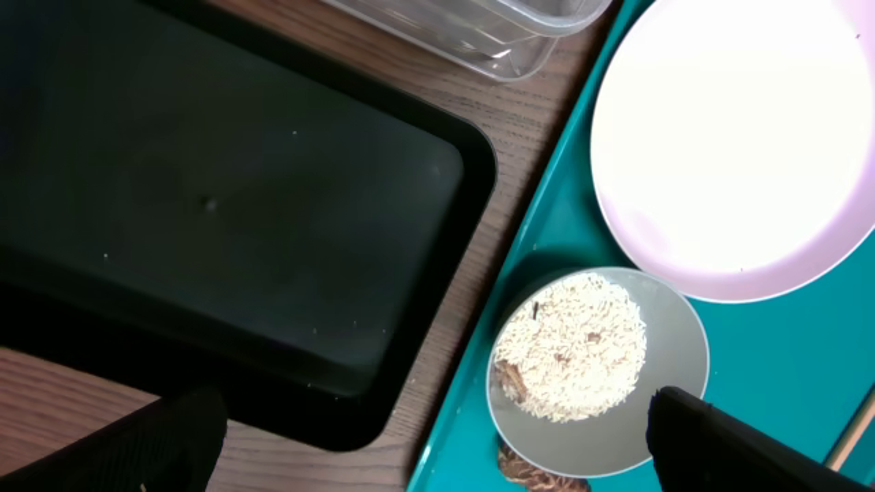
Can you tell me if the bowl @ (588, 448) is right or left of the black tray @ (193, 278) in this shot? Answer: right
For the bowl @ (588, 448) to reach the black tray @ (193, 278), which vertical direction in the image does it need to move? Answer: up
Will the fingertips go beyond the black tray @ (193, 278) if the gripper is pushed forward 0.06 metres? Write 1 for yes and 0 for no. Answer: 0
